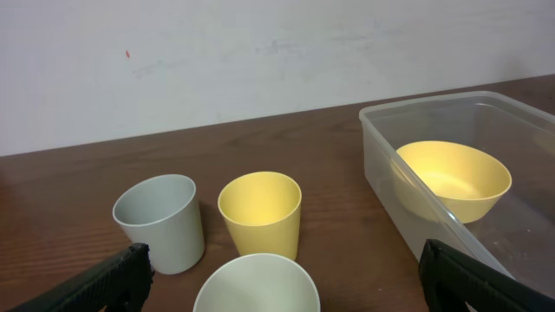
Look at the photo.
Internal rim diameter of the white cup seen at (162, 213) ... 6.8 cm
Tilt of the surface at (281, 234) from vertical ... 8 deg
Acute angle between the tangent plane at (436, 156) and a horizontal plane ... 76 deg
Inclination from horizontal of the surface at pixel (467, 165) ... 79 deg
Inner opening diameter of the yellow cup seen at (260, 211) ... 6.8 cm
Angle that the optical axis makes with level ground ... 33 deg
